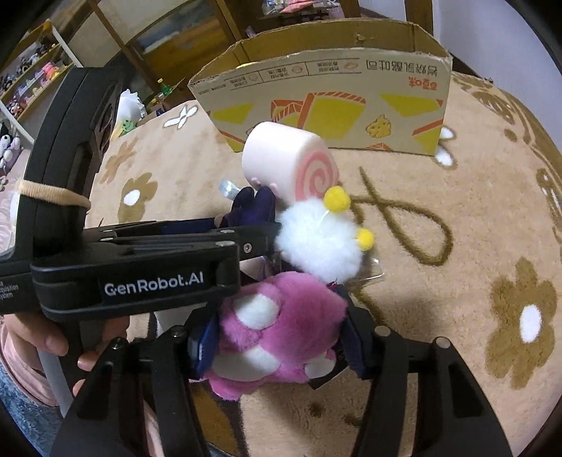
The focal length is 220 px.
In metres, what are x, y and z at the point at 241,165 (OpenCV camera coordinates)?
(-0.046, -0.079, 0.243)

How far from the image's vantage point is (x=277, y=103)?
0.567ft

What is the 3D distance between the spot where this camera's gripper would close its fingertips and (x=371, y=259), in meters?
0.075

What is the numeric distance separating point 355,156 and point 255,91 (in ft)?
0.377

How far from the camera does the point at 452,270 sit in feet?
0.413

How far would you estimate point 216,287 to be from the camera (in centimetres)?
7.5

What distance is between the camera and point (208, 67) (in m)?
0.184

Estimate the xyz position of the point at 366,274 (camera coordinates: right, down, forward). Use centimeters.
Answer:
(6.4, 3.1, 15.2)

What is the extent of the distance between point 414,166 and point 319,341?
0.179 meters

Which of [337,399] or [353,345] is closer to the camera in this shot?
[353,345]

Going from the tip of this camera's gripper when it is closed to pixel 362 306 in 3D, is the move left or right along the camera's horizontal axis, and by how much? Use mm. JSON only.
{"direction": "right", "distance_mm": 59}

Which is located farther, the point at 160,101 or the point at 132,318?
the point at 160,101

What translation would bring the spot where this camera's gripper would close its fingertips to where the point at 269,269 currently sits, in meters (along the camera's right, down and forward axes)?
(-0.008, -0.013, 0.011)

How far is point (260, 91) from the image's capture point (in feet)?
0.535

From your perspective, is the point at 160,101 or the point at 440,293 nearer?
the point at 440,293

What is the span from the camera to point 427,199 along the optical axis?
0.155 metres

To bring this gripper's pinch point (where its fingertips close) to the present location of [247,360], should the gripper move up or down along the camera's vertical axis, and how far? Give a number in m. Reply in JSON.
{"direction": "down", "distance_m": 0.024}

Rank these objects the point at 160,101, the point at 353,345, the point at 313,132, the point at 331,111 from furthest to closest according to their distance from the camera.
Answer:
1. the point at 160,101
2. the point at 313,132
3. the point at 331,111
4. the point at 353,345

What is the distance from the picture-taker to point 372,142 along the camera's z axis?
0.605 ft

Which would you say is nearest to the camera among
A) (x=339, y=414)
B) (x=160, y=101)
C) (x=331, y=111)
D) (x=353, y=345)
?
(x=353, y=345)

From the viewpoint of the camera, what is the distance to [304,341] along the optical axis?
85mm

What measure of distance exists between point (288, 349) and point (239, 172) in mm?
202

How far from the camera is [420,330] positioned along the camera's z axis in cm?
12.1

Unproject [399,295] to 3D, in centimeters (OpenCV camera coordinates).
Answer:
(8.7, 4.5, 13.7)

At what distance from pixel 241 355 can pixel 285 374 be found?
0.028 metres

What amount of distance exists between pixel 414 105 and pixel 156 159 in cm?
39.2

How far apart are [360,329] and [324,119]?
0.176 m
